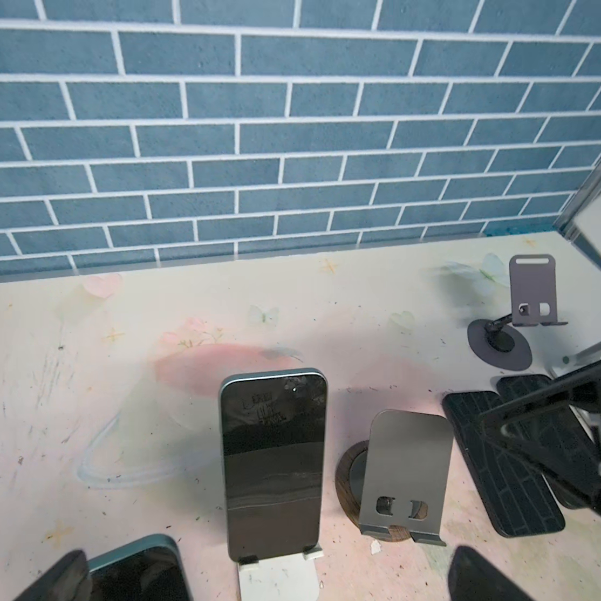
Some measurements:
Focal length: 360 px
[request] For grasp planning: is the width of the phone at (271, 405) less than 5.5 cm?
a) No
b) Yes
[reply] a
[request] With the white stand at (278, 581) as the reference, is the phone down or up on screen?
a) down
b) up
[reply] b
